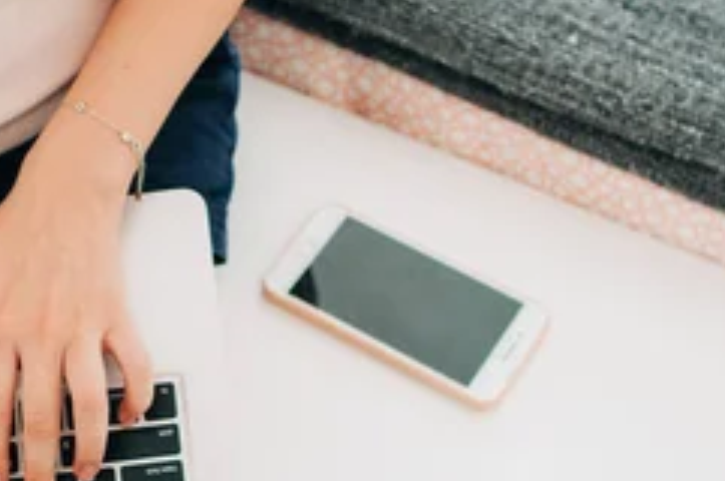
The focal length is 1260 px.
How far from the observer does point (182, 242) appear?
72cm

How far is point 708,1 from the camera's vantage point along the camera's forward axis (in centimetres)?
95

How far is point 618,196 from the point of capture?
93 centimetres

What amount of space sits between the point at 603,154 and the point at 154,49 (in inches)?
13.8

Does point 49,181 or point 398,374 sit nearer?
point 49,181

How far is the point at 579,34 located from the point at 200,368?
1.28ft

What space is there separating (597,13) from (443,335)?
255 millimetres

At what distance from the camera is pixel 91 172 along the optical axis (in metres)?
0.70

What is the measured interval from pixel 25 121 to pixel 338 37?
0.90ft

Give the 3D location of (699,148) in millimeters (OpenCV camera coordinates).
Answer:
(220, -58, 898)

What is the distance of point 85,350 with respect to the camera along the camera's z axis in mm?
635

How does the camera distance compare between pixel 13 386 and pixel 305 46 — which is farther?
pixel 305 46

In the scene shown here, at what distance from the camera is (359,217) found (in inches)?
35.4

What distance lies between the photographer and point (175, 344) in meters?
0.69

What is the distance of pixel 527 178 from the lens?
952 mm

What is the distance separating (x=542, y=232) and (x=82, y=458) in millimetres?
416

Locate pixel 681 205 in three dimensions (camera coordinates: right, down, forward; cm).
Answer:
(22, -2, 93)

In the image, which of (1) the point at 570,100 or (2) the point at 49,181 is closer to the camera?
(2) the point at 49,181

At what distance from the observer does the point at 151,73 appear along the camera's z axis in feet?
2.37

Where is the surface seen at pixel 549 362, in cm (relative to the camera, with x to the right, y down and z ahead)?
(12, 8, 86)

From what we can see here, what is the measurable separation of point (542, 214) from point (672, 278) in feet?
0.32
